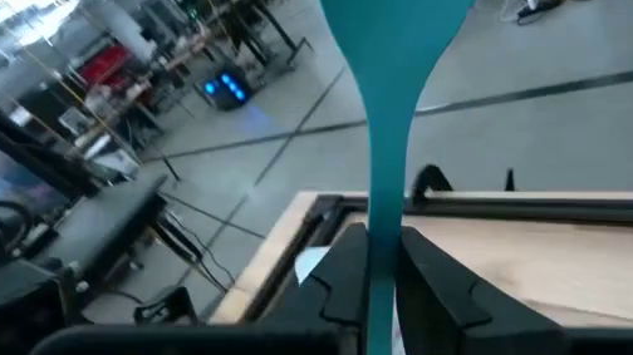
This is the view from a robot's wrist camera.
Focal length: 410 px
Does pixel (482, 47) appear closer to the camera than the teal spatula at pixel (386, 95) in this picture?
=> no
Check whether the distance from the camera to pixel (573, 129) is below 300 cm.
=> yes
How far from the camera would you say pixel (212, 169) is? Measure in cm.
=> 387.7 cm.
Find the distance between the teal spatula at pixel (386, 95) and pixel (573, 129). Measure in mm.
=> Around 1939 mm.
